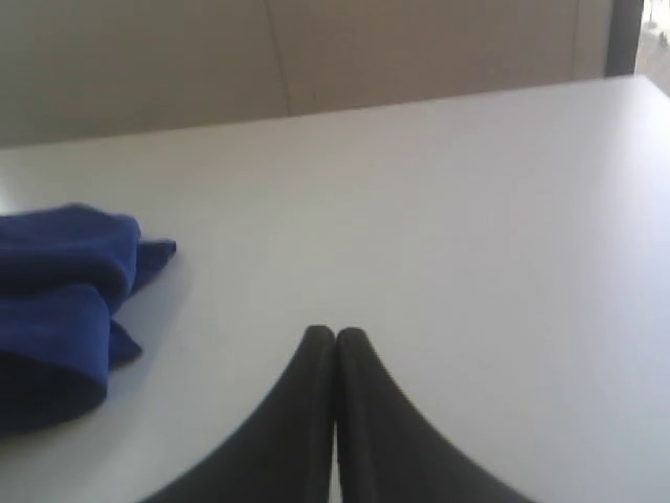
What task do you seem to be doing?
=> I seem to be working with a piece of cloth on a table, perhaps to fold or move it.
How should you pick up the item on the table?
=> Pinch a raised fold between the gripper's fingers and lift it gently, since it looks soft and flexible.
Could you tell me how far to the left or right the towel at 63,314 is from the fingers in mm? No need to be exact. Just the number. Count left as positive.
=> +179
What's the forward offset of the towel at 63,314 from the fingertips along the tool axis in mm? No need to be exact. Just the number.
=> 207
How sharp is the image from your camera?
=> Somewhat blurry and soft.
